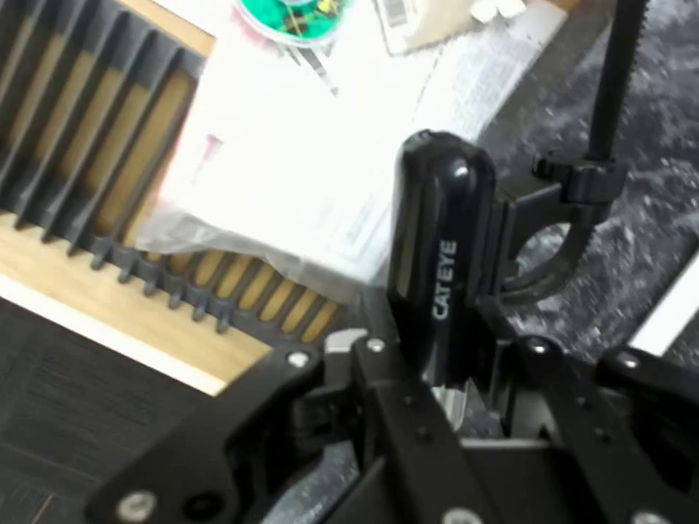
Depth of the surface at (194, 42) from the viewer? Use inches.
About 12.6 inches.
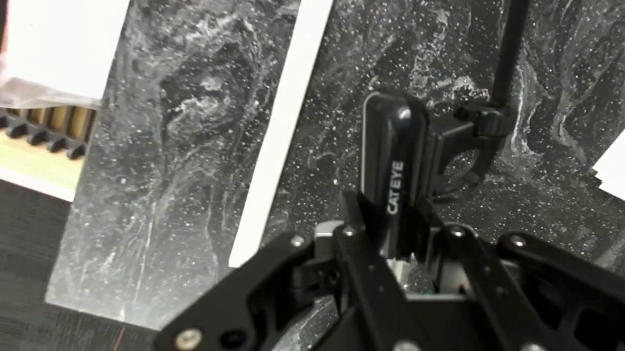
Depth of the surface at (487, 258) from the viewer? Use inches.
About 4.1 inches.
